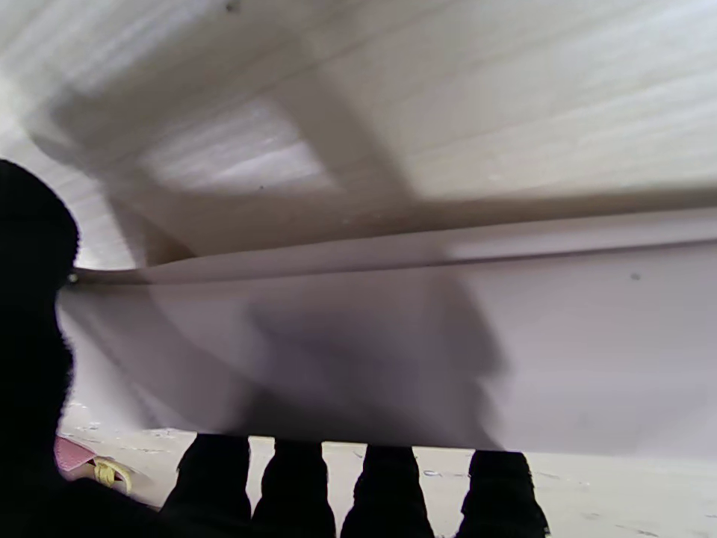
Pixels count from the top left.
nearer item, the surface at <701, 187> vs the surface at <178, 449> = The surface at <701, 187>
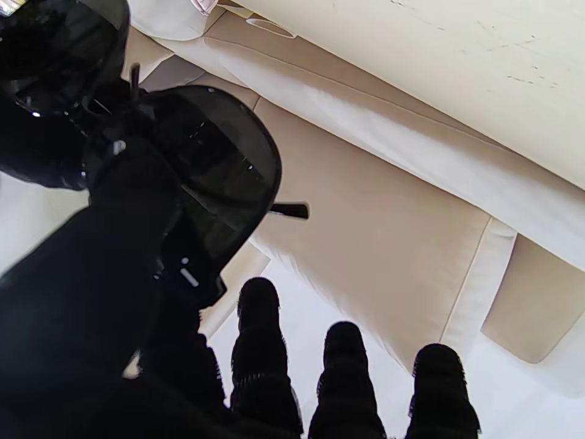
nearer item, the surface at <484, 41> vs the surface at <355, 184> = The surface at <484, 41>
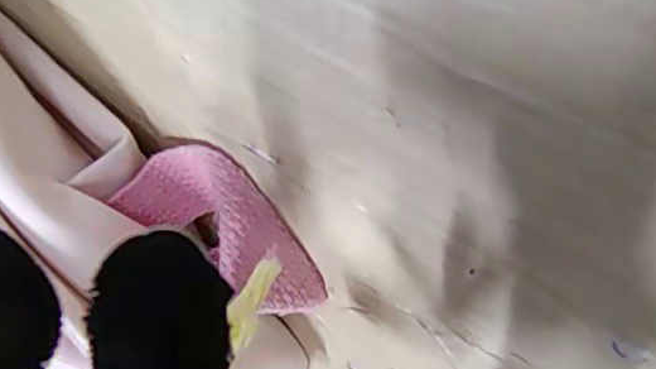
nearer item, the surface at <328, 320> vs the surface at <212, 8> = The surface at <212, 8>
